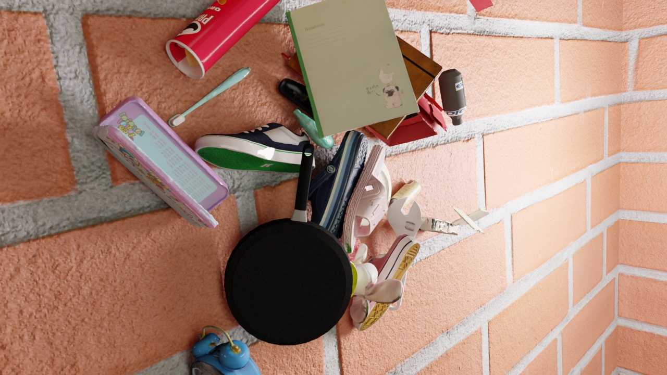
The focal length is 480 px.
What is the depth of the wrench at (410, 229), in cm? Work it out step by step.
Edge pixels: (393, 199), (397, 309)
Real size across the view: about 25.7 cm
Apparent size = sqrt((397 - 393)^2 + (309 - 199)^2) = 110 px
Distance from the camera = focal length * real size / apparent size = 480 * 25.7 / 110 = 112.1 cm
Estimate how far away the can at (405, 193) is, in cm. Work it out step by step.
Edge pixels: (391, 202), (415, 180)
Real size across the view: about 7.7 cm
Apparent size = sqrt((415 - 391)^2 + (202 - 180)^2) = 33 px
Distance from the camera = focal length * real size / apparent size = 480 * 7.7 / 33 = 112.0 cm
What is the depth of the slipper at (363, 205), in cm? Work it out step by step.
Edge pixels: (385, 148), (343, 245)
Real size across the view: about 20.8 cm
Apparent size = sqrt((385 - 343)^2 + (245 - 148)^2) = 106 px
Distance from the camera = focal length * real size / apparent size = 480 * 20.8 / 106 = 94.2 cm
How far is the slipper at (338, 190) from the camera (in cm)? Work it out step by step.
Edge pixels: (352, 130), (321, 226)
Real size across the view: about 19.7 cm
Apparent size = sqrt((352 - 321)^2 + (226 - 130)^2) = 101 px
Distance from the camera = focal length * real size / apparent size = 480 * 19.7 / 101 = 93.6 cm
